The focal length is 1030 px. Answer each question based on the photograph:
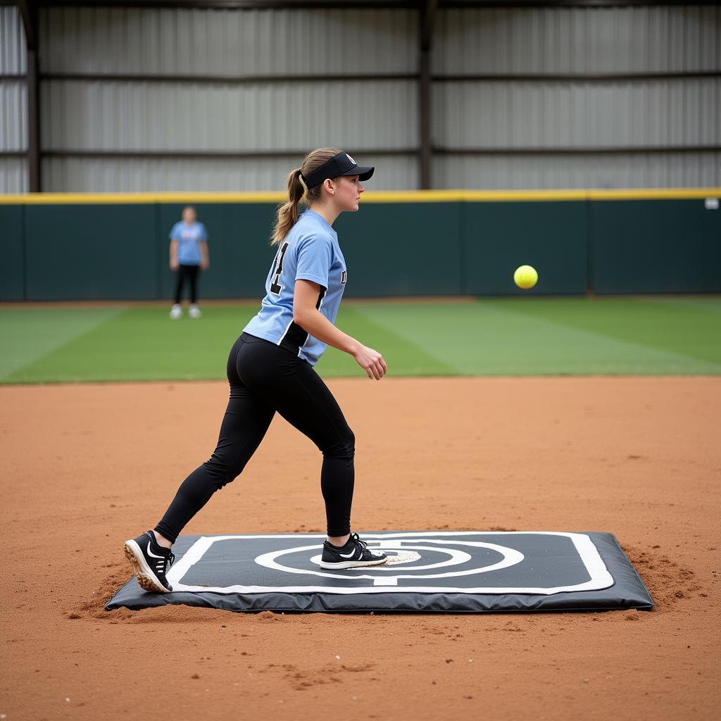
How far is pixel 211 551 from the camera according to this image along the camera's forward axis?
539 centimetres

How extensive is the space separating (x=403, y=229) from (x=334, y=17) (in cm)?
621

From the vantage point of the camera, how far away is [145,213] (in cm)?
2570

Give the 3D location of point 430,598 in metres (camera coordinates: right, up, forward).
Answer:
(0.31, -1.05, 4.57)

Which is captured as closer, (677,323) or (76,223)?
(677,323)

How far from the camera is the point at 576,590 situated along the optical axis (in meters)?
4.62

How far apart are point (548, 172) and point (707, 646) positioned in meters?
25.0

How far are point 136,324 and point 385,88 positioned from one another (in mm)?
10975

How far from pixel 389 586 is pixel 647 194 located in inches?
904

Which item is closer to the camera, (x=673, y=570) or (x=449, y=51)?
(x=673, y=570)

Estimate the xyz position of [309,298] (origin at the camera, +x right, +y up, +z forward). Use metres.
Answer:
(-0.22, 0.27, 4.44)

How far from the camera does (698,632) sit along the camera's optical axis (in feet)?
13.8

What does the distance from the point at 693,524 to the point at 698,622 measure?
5.83 feet

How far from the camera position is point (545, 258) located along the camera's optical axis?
26.2m

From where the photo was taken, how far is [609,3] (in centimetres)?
2745

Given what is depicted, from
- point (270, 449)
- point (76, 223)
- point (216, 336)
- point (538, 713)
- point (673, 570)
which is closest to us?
point (538, 713)

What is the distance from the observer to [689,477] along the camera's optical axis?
7.25m

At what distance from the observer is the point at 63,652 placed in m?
4.07

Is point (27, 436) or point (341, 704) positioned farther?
point (27, 436)

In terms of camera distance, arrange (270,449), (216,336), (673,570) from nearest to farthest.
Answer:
(673,570) → (270,449) → (216,336)

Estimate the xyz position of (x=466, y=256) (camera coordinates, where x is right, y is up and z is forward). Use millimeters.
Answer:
(2704, 2650, 26328)

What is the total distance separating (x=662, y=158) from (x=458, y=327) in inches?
459

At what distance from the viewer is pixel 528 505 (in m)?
6.55
